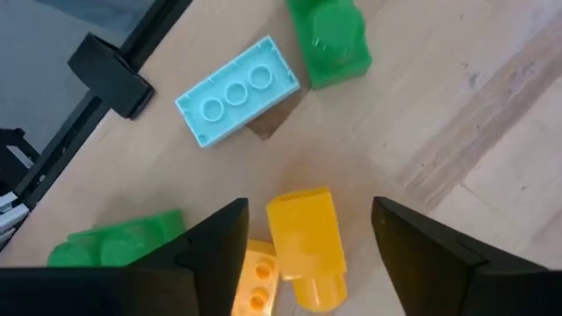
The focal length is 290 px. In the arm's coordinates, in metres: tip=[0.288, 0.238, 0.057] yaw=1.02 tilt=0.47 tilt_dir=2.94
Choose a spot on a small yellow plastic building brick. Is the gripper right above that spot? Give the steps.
Small yellow plastic building brick: pixel (301, 211)
Going straight down, the gripper lands at: (313, 205)
Error right in the image ≈ -0.005 m
Error up in the image ≈ -0.003 m
Image right, in the arm's axes = (cos(yaw), sin(yaw)) = (cos(1.02), sin(1.02)) = (0.523, 0.852)
Image up, in the arm's axes = (-sin(yaw), cos(yaw)) = (-0.852, 0.523)
Move = error right * image right + error up * image up = -0.005 * (0.523, 0.852) + (-0.003) * (-0.852, 0.523) = (0.000, -0.006) m
Target = tip + move = (0.288, 0.238) + (0.000, -0.006) = (0.288, 0.232) m
Length of the move = sqrt(0.000^2 + (-0.006)^2) = 0.006 m
Lined up (within 0.02 m)? 0.006 < 0.02, so yes
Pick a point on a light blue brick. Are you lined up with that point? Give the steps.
Light blue brick: pixel (255, 82)
Going straight down, the gripper lands at: (313, 205)
Error right in the image ≈ -0.032 m
Error up in the image ≈ 0.065 m
Image right, in the arm's axes = (cos(yaw), sin(yaw)) = (cos(1.02), sin(1.02)) = (0.523, 0.852)
Image up, in the arm's axes = (-sin(yaw), cos(yaw)) = (-0.852, 0.523)
Move = error right * image right + error up * image up = -0.032 * (0.523, 0.852) + 0.065 * (-0.852, 0.523) = (-0.072, 0.007) m
Target = tip + move = (0.288, 0.238) + (-0.072, 0.007) = (0.216, 0.245) m
Length of the move = sqrt((-0.072)^2 + 0.007^2) = 0.072 m
Lined up (within 0.02 m)? 0.072 >= 0.02, so no
